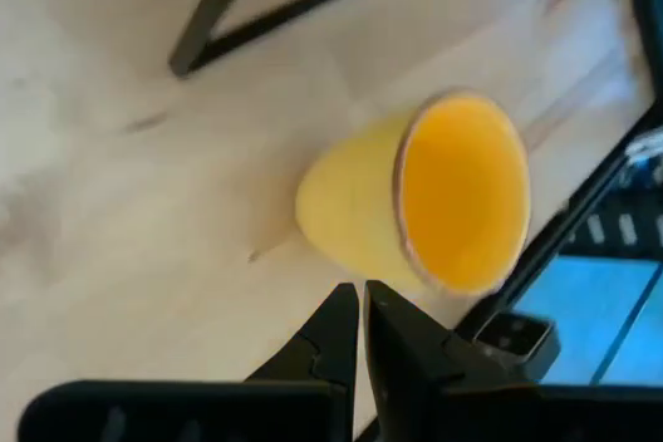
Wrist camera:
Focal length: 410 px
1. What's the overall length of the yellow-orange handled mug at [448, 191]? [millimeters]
121 millimeters
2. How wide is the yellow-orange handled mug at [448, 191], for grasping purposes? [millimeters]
74 millimeters
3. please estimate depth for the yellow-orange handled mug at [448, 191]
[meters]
0.203 meters
